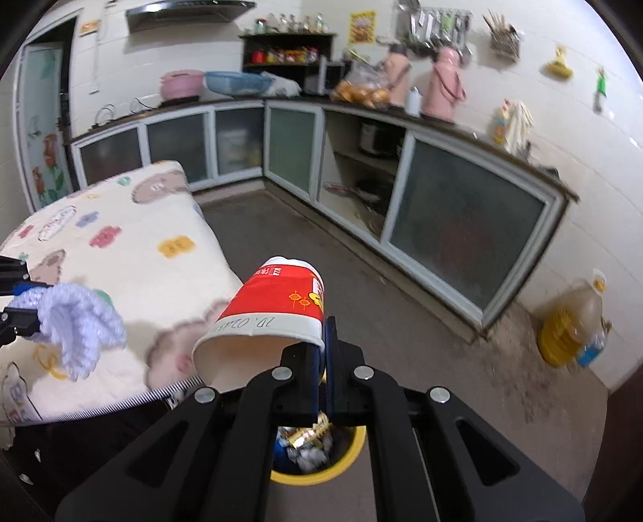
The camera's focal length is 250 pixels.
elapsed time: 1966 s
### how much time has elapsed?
1966 seconds have elapsed.

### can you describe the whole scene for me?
a black gripper is holding a red and white paper cup over a bin with a yellow rim. around it is a kitchen with white tiled walls, a counter over glass-fronted cabinets, and hanging utensils. on the left there's a table with a colorful patterned cloth and something fuzzy and lavender near another gripper.

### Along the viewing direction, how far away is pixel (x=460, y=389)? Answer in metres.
0.73 m

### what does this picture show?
it's a wrist camera view of a robot gripper holding a paper cup above a bin in a kitchen.

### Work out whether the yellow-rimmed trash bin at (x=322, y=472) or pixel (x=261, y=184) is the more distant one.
Pixel (x=261, y=184)

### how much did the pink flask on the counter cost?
can't tell from the photo

